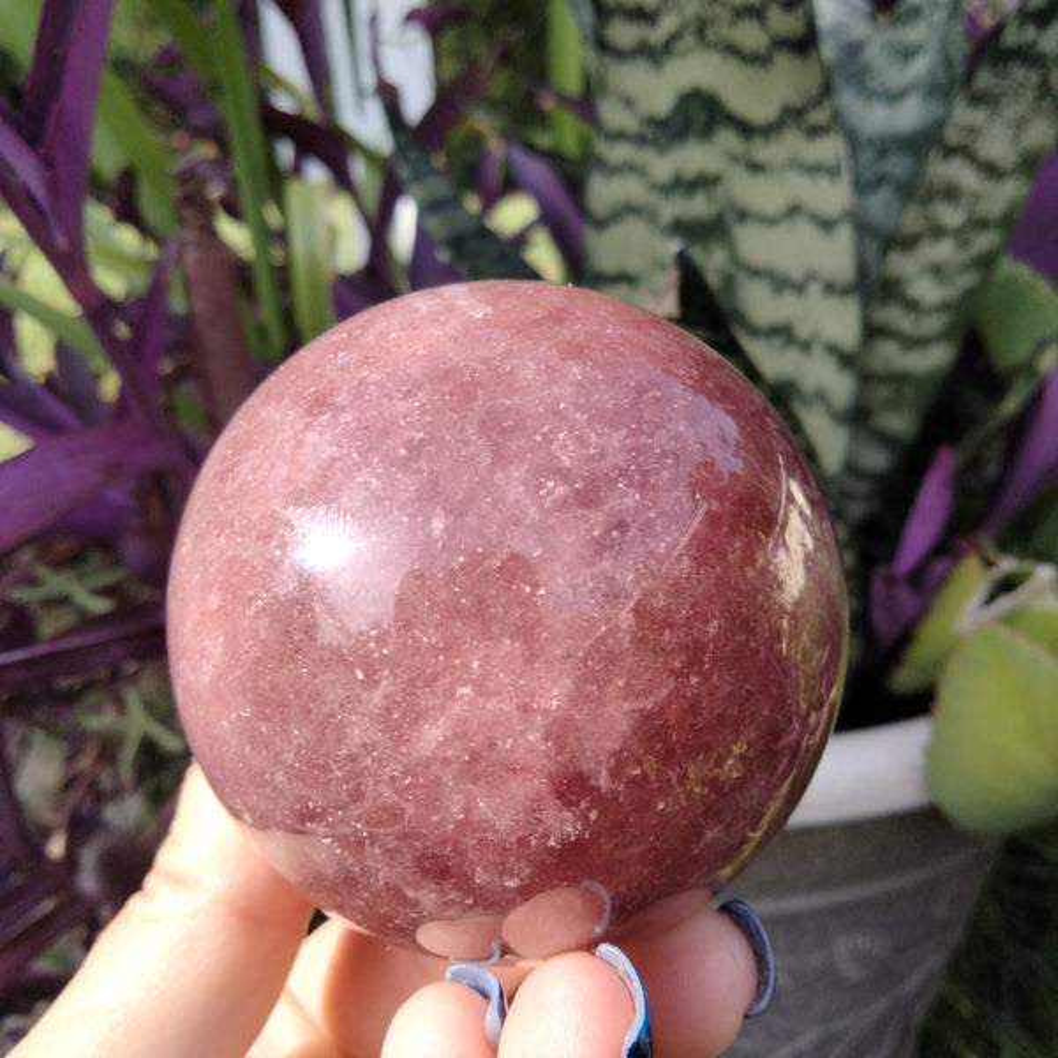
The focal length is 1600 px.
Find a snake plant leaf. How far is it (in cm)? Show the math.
Position in the image: (450, 212)
Edge pixels: (387, 104), (501, 277)
Apparent span = √((501 - 387)² + (277 - 104)²) = 207 px
True span ≈ 4.4 cm
Distance from the camera = focal length × true span / apparent span = 1600 × 4.4 / 207 = 34.0 cm
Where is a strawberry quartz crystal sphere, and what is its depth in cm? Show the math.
Position in the image: (508, 621)
Edge pixels: (186, 515), (826, 727)
Apparent span = √((826 - 186)² + (727 - 515)²) = 674 px
True span ≈ 9.6 cm
Distance from the camera = focal length × true span / apparent span = 1600 × 9.6 / 674 = 22.8 cm
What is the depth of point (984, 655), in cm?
29.1
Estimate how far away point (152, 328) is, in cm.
33.4
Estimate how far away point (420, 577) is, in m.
0.222
